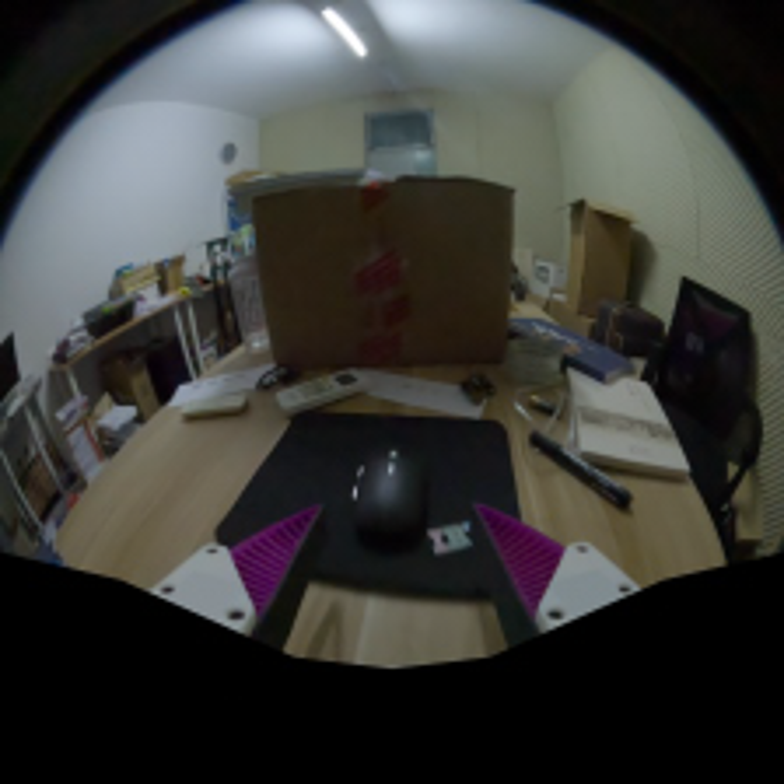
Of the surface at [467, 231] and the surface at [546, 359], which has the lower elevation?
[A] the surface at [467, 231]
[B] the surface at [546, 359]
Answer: B
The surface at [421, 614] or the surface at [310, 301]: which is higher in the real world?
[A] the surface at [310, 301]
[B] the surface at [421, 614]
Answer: A
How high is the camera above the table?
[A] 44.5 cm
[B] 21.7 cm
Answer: B
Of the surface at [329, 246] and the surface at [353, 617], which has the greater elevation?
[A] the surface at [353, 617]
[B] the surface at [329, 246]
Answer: B
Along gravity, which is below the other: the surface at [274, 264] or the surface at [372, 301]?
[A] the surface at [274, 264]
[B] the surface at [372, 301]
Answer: B
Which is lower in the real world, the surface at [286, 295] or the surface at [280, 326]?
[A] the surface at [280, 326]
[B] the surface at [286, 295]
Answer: A
